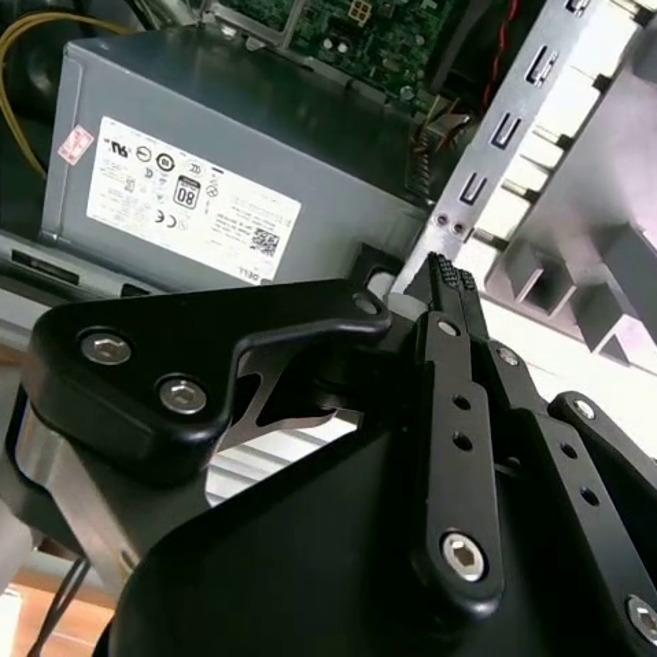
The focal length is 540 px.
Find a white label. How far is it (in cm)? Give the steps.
Pixel: (154, 191)
Edges: (95, 166), (286, 244)
Size in pixels = sqrt((286 - 95)^2 + (244 - 166)^2) = 206 px
Actual size ≈ 7.7 cm
Depth = focal length * actual size / size in pixels = 540 * 7.7 / 206 = 20.2 cm
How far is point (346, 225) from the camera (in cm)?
21.4
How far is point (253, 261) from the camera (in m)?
0.224
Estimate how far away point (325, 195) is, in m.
0.209
